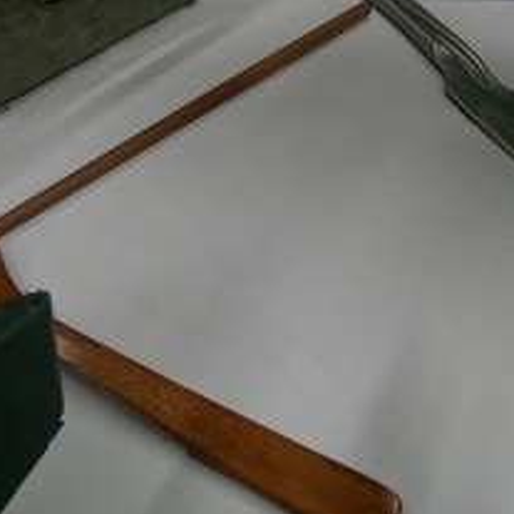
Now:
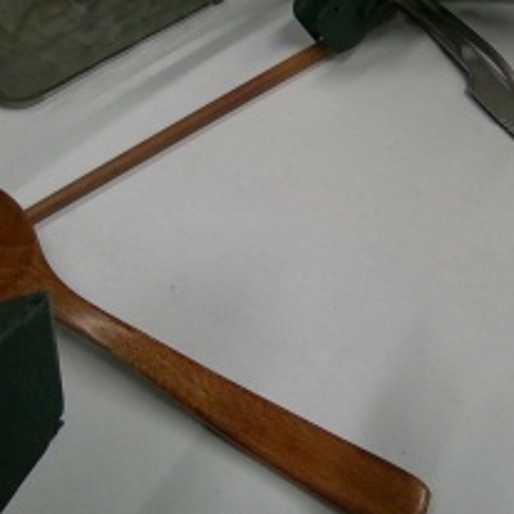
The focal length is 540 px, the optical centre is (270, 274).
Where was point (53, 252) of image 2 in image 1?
[17, 266]
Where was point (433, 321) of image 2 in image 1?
[407, 326]
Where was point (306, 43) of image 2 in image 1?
[280, 44]
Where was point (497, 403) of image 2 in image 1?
[472, 408]
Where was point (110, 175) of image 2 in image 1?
[78, 184]
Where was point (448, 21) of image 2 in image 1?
[422, 18]
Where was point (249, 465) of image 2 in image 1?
[219, 480]
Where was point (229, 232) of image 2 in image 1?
[200, 240]
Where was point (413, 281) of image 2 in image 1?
[387, 286]
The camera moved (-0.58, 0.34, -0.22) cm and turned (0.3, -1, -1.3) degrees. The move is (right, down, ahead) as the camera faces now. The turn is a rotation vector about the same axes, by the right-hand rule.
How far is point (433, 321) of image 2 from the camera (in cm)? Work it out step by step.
Same point in image 1: (407, 326)
Lens distortion: small
Corrected for the turn = (407, 326) rotated by (-0.3, 1, 1.3) degrees = (416, 332)
Parallax in x = 416 − 433 = -17 px
Pixels from centre = 416 − 270 = 146 px
Depth = (focal length × move right − pixels from centre × move ahead) / parallax = (540 × (-0.58) − 146 × (-0.22)) / (-17) = (-313.2 − (-32.12)) / (-17) = -281.08 / (-17) = 16.5 cm
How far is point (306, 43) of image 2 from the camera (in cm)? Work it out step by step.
Same point in image 1: (280, 44)
Lens distortion: small
Corrected for the turn = (280, 44) rotated by (-0.3, 1, 1.3) degrees = (295, 48)
Parallax in x = 295 − 306 = -11 px
Pixels from centre = 295 − 270 = 25 px
Depth = (focal length × move right − pixels from centre × move ahead) / parallax = (540 × (-0.58) − 25 × (-0.22)) / (-11) = (-313.2 − (-5.5)) / (-11) = -307.7 / (-11) = 28.0 cm
